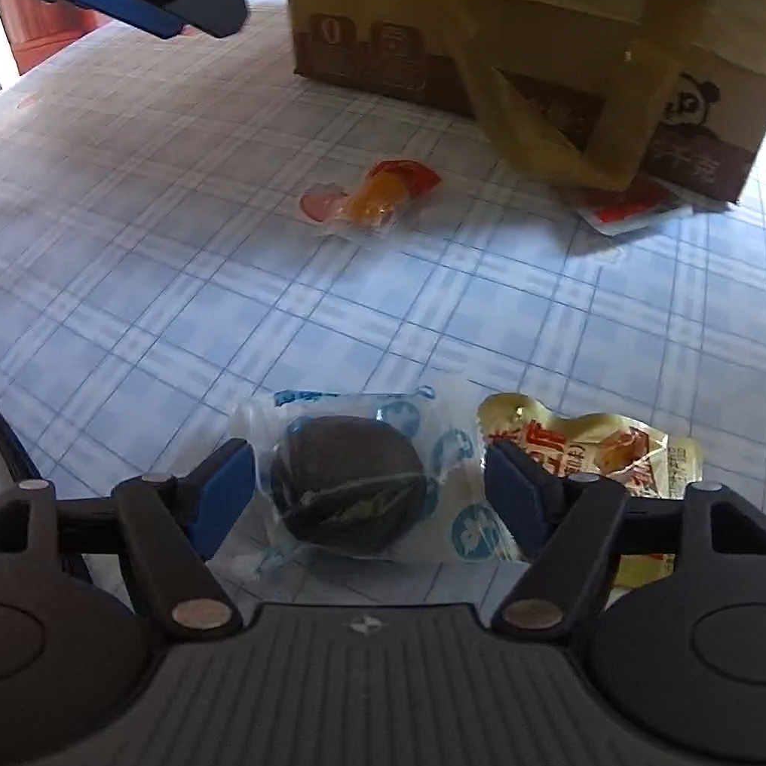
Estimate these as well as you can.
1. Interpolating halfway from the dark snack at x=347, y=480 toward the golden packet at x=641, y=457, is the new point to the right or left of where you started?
Right.
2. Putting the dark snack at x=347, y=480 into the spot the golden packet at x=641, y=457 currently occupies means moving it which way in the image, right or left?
Right.
